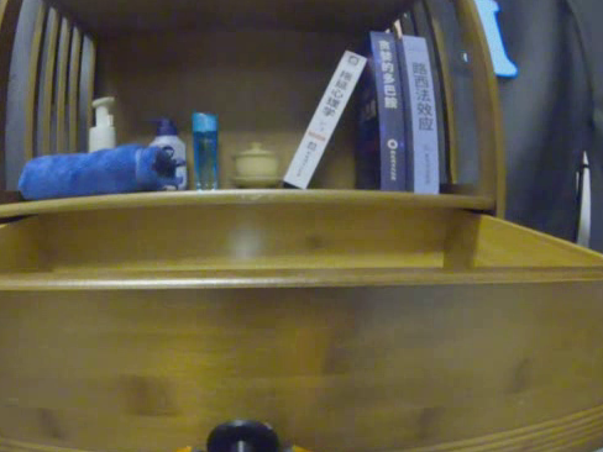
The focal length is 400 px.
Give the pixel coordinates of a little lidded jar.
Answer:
(256, 163)

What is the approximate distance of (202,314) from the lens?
0.127 metres

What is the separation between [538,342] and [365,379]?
3.28 inches

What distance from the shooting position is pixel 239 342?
129 millimetres

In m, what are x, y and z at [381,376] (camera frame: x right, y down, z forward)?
(0.031, 0.062, 0.138)

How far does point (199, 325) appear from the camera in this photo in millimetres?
127

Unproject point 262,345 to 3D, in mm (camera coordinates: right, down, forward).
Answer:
(-13, 46, 130)

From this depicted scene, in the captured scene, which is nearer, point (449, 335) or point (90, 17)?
point (449, 335)

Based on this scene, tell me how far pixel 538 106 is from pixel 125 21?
3.053 ft

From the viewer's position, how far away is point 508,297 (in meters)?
0.145

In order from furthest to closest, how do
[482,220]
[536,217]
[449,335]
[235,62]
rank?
[536,217] > [235,62] > [482,220] > [449,335]

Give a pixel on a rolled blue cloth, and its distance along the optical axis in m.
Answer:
[94, 171], 0.386 m

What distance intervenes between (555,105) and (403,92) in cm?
67.8

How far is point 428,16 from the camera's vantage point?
0.492m

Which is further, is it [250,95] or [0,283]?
[250,95]

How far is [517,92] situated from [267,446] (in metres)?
1.028

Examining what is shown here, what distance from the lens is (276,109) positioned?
703mm

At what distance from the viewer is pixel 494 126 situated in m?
0.390

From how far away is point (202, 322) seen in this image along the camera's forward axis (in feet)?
0.416
